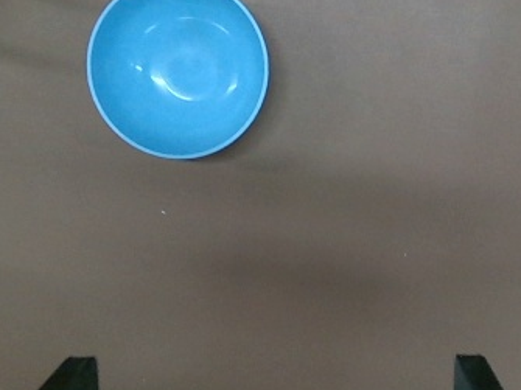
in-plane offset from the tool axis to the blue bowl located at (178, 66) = 4.0 in left / 3.7 in up
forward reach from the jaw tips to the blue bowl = 12.9 in
